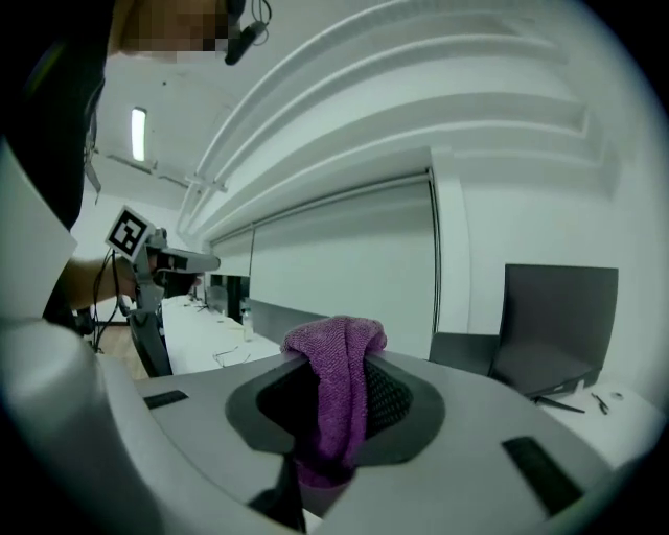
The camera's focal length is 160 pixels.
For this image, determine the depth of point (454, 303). About 497mm
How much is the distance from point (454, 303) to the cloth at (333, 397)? About 604mm
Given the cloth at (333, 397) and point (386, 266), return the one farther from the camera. Point (386, 266)
